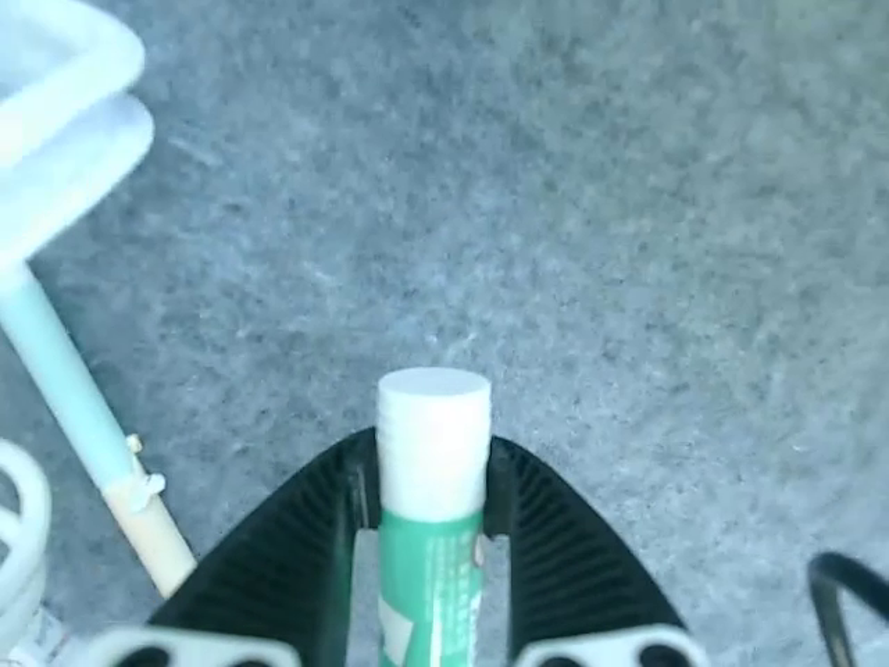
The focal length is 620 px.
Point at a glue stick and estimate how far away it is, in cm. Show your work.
Location: (434, 410)
Edges: (382, 517), (481, 517)
Size in pixels = 481 - 382 = 99 px
Actual size ~ 1.9 cm
Depth = focal length * actual size / size in pixels = 620 * 1.9 / 99 = 11.9 cm
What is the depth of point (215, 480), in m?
0.186
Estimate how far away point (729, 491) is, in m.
0.190
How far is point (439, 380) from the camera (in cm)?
12.5
